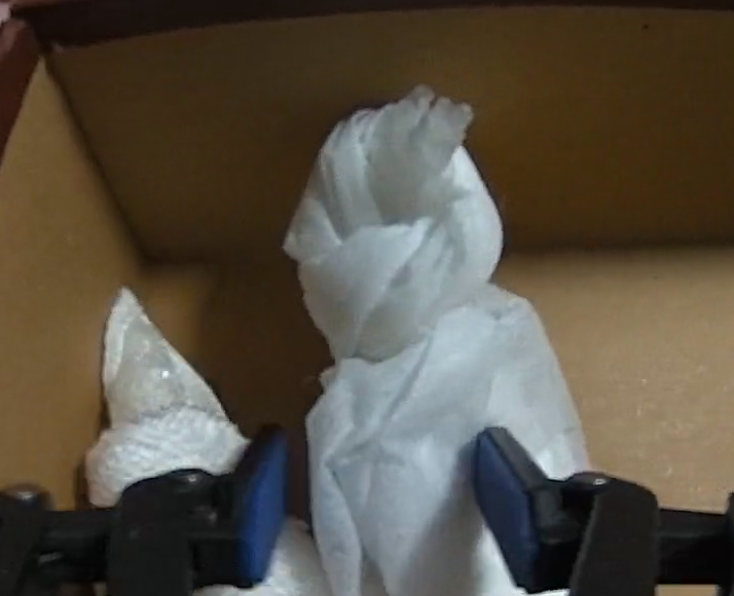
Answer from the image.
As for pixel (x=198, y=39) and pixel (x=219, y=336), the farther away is pixel (x=219, y=336).
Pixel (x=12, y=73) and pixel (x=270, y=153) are 68 mm apart.
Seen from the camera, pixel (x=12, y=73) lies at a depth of 134 mm.
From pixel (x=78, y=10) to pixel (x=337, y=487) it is 105 mm.
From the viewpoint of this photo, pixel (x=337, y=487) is 134 mm away.
